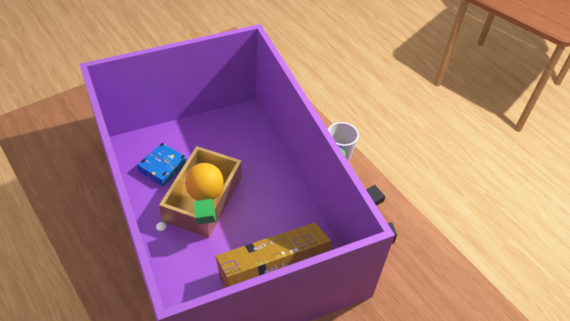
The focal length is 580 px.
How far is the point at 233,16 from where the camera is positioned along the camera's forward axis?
2.729 m

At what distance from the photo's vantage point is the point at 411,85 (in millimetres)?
2486

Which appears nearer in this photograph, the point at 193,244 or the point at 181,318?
the point at 181,318

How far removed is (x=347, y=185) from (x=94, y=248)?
1.724 ft

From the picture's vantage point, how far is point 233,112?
4.697 ft

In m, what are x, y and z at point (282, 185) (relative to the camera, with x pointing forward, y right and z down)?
(1.295, -0.005, 0.054)

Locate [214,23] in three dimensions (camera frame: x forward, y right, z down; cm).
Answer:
(268.8, -32.7, -62.9)

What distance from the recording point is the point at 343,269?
0.984 m

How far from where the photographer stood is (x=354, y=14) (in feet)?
9.155

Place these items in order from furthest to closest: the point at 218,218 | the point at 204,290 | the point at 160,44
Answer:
the point at 160,44, the point at 218,218, the point at 204,290

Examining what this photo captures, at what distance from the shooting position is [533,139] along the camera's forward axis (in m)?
2.321

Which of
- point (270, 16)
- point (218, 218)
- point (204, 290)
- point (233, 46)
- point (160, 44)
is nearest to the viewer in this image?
point (204, 290)

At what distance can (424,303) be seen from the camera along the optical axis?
1.131m

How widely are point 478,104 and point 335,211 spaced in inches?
58.75

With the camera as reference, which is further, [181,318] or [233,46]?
[233,46]

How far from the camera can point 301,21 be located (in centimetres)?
273.4

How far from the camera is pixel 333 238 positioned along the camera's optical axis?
3.977 ft

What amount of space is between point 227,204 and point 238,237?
88 millimetres

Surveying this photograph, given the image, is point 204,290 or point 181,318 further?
point 204,290

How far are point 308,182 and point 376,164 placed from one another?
38.31 inches

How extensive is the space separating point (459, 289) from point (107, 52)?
75.01 inches

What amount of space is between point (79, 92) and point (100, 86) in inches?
9.58

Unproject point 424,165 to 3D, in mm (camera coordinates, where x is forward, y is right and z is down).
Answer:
(2201, 525, 20)
